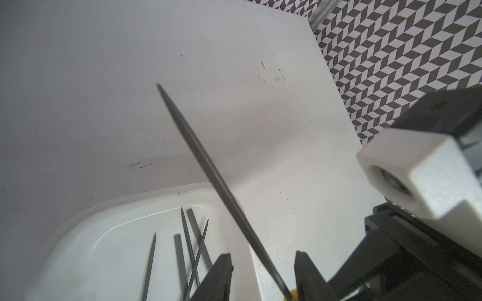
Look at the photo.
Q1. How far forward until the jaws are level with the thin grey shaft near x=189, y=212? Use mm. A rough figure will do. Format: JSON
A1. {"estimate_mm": 121}

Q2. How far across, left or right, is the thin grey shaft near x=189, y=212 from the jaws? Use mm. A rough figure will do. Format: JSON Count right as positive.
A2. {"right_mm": -87}

